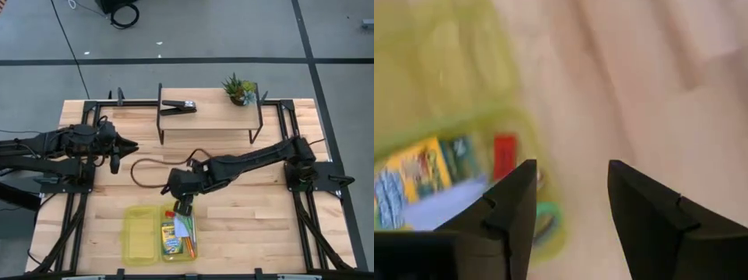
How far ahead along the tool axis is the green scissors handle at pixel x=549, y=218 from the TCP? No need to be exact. About 5 inches, forward only.
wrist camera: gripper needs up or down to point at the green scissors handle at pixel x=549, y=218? Direction: down.
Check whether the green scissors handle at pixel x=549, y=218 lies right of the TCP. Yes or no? No.
